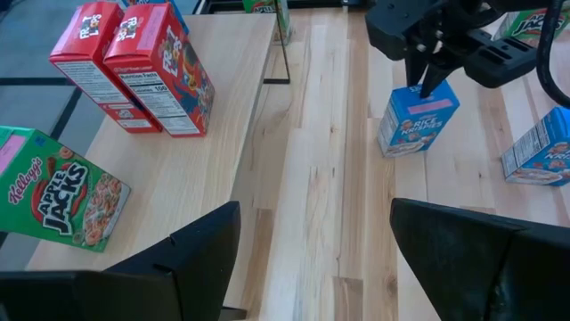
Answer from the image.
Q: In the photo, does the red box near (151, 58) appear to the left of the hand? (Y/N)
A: Y
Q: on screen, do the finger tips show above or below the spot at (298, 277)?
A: Above.
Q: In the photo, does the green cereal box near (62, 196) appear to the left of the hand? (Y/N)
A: Y
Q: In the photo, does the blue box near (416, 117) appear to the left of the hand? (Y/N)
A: N
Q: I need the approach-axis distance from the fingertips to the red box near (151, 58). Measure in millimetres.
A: About 156 millimetres.
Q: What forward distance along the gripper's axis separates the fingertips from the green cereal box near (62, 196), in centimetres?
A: 11.8 centimetres forward.
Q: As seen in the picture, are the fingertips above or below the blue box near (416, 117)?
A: Below.
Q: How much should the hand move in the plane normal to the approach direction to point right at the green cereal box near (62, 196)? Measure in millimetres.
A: 199 millimetres left, 52 millimetres down.
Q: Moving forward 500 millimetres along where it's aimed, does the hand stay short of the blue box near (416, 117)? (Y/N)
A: N
